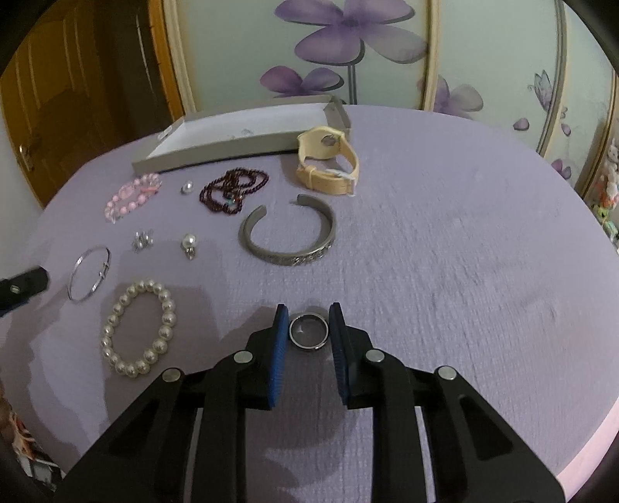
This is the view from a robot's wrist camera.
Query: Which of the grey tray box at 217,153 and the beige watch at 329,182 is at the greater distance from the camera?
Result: I'd go with the grey tray box.
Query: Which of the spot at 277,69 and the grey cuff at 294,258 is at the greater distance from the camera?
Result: I'd go with the spot at 277,69.
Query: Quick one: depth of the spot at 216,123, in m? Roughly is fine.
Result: It's roughly 0.37 meters from the lens.
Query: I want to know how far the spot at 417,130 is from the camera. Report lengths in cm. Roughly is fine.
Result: Maybe 31 centimeters.
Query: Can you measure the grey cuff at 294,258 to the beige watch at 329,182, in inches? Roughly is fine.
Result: Best guess: 3 inches.
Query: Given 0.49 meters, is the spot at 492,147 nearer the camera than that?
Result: Yep.
